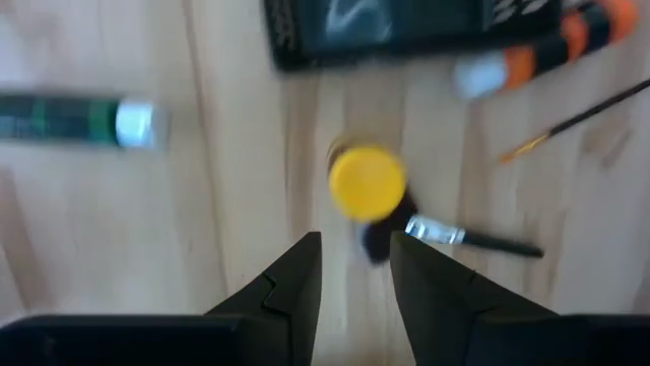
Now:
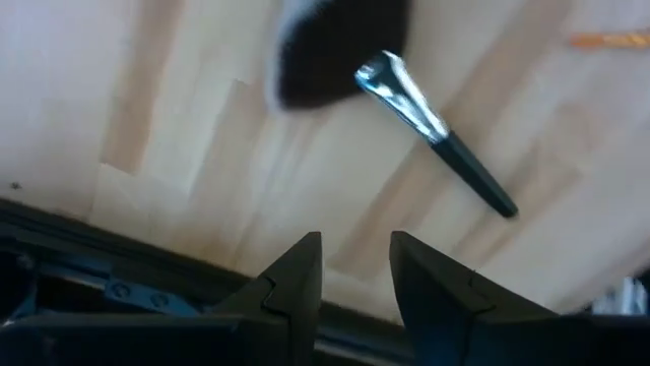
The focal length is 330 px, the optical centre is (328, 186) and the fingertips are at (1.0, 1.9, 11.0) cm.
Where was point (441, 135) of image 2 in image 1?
[461, 237]
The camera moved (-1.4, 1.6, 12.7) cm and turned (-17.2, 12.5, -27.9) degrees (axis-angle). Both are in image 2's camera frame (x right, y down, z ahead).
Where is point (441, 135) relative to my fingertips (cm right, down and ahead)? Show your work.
In image 1: (461, 237)
Lens distortion: small
With the camera's turn undone = (461, 237) rotated by (17.2, -12.5, 27.9) degrees = (370, 176)
Shift in x = 370 - 441 = -71 px
Pixels from centre = 370 - 328 = 42 px
Depth = (focal length * move right - pixels from centre * move ahead) / shift = (330 * (-1.4) - 42 * 12.7) / (-71) = (-462 - 533.4) / (-71) = -995.4 / (-71) = 14.0 cm
Right of the camera = (x - centre x) * depth / focal length = (441 - 328) * 14.0 / 330 = 4.8 cm
Down from the camera = (y - centre y) * depth / focal length = (135 - 186) * 14.0 / 330 = -2.2 cm
From the fingertips = (right, down, depth) - fingertips = (4.8, -2.2, 14.0) - (1.0, 1.9, 11.0) = (3.8, -4.1, 3.0) cm
Would closing now pinch that exact spot? no
